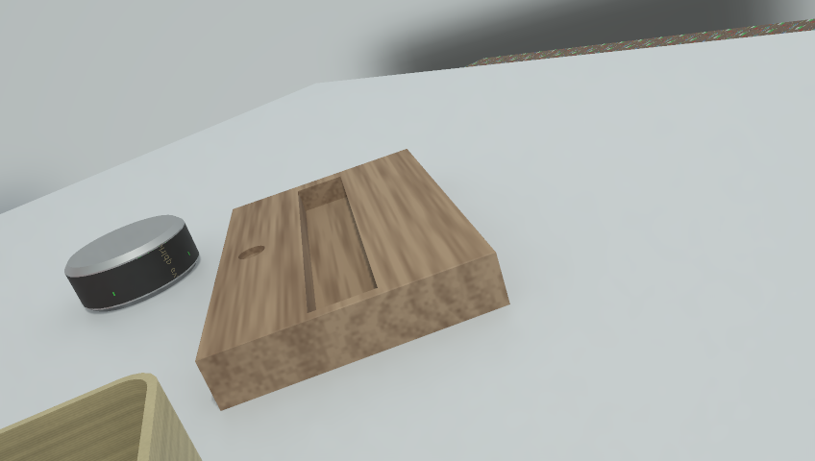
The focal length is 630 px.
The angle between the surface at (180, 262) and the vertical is 0 deg.
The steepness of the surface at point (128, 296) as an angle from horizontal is 89 deg.
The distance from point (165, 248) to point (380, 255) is 19.1 cm.
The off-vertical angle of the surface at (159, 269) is 0 deg.
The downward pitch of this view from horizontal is 22 deg.
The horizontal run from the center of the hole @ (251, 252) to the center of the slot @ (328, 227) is 4.6 cm.
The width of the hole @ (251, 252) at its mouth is 1.6 cm.
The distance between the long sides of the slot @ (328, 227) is 3.2 cm.
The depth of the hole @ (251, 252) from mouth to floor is 0.4 cm.
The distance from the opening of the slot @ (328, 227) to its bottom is 1.6 cm.
